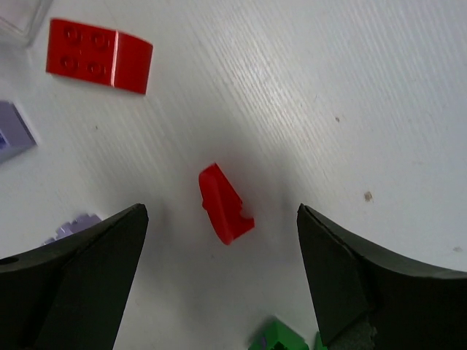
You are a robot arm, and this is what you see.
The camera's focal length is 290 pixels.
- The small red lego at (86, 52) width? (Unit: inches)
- 1.2 inches
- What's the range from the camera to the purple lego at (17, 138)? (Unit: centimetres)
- 17.9 centimetres
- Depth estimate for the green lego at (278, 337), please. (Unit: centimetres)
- 19.1 centimetres
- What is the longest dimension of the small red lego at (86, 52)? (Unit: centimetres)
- 5.8 centimetres
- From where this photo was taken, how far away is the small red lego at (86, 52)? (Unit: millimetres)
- 165 millimetres
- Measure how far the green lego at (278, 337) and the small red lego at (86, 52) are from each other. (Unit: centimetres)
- 21.6 centimetres
